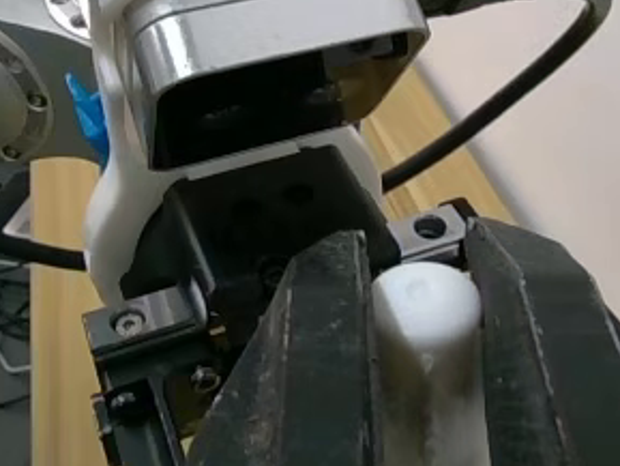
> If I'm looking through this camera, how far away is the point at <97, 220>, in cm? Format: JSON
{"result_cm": 17.4}
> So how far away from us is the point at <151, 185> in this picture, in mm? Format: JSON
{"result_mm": 155}
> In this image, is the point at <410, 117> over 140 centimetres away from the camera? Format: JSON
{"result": false}
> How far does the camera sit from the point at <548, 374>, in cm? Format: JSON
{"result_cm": 6.8}
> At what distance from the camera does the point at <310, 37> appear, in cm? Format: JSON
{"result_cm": 11.3}
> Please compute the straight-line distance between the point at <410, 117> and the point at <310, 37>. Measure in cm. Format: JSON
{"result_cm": 48.3}
